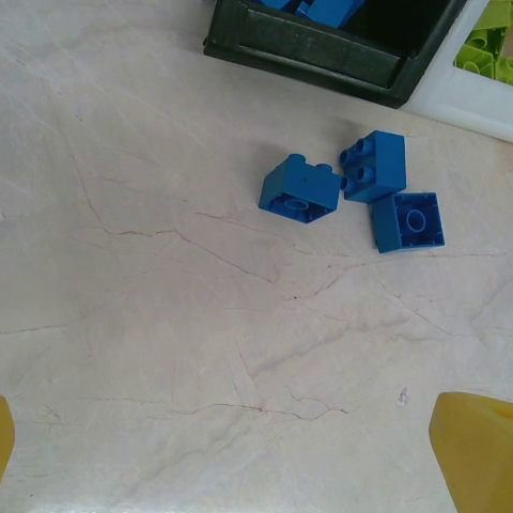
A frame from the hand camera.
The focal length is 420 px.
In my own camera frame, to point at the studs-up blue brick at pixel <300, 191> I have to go up.
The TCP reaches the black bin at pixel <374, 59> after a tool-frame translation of 3.3 inches right, 2.8 inches up and 7.0 inches forward.
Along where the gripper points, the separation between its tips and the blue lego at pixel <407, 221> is 6.0 inches.
